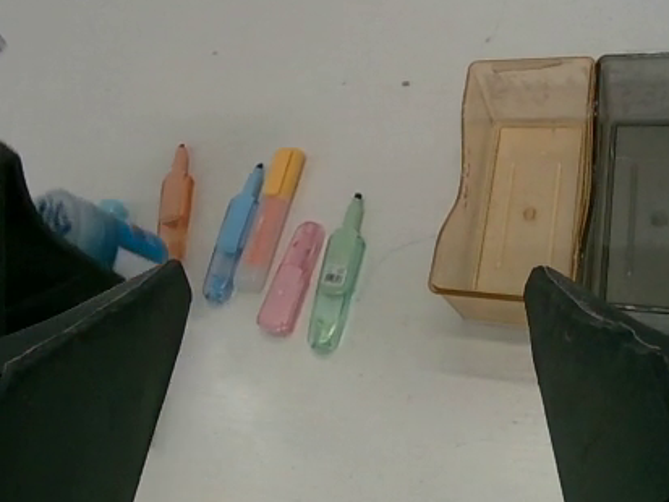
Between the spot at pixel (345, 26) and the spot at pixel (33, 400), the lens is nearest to the spot at pixel (33, 400).
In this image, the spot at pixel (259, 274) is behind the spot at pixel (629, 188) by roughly 8.3 cm.
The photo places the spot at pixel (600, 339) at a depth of 10.1 cm.
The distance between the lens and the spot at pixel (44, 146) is 65.0 cm.
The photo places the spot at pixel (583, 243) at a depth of 34.6 cm.
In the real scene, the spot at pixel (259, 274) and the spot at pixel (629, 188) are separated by 26.6 cm, point to point.
